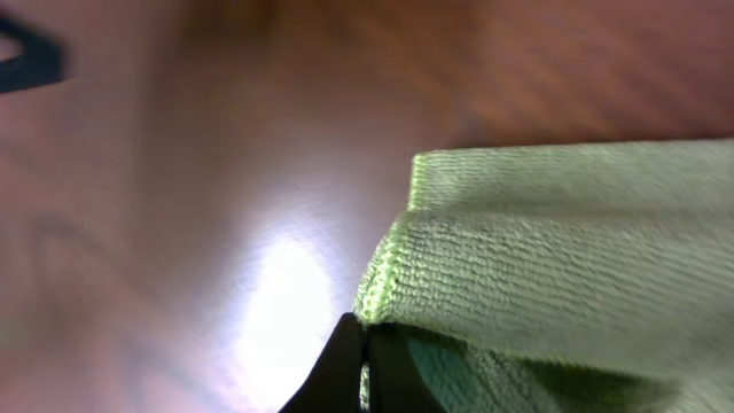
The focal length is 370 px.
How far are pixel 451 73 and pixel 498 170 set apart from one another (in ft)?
0.166

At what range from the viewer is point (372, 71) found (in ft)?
0.592

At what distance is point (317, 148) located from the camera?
188mm

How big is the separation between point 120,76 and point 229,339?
0.172 metres

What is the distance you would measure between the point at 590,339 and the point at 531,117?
91 millimetres

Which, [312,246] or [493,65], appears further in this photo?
[312,246]

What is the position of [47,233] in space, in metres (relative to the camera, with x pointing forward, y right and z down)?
(0.244, -0.210, 0.019)

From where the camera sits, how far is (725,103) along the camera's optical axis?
140mm

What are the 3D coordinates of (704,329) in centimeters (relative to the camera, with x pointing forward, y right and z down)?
(11.7, 10.8, 4.0)

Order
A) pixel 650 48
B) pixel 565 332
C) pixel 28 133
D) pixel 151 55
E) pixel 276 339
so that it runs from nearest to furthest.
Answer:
pixel 565 332
pixel 650 48
pixel 276 339
pixel 151 55
pixel 28 133

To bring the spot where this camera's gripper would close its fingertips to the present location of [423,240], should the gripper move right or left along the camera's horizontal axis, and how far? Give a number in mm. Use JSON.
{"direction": "right", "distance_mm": 19}

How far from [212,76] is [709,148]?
23.0 centimetres

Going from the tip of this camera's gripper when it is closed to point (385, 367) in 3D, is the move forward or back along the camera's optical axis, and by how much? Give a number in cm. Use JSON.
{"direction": "back", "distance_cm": 2.9}

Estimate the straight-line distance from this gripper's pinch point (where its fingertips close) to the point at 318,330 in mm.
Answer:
99

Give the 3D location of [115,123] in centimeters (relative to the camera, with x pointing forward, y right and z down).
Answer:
(22.8, -15.4, -5.0)

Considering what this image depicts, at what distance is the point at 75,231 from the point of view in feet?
0.777

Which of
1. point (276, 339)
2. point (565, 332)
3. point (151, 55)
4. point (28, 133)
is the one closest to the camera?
point (565, 332)

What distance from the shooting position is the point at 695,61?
14.2cm

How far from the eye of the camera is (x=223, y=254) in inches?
8.03

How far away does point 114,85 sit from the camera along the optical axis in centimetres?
22.9

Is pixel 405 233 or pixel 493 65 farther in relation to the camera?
pixel 493 65

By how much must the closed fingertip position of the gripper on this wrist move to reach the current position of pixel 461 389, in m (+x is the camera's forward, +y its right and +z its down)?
(0.029, 0.033, 0.027)

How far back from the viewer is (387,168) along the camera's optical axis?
17.8 centimetres

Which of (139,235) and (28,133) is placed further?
(28,133)

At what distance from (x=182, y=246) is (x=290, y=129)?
93 millimetres

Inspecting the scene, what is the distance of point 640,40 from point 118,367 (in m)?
0.319

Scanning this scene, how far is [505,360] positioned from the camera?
12.5 centimetres
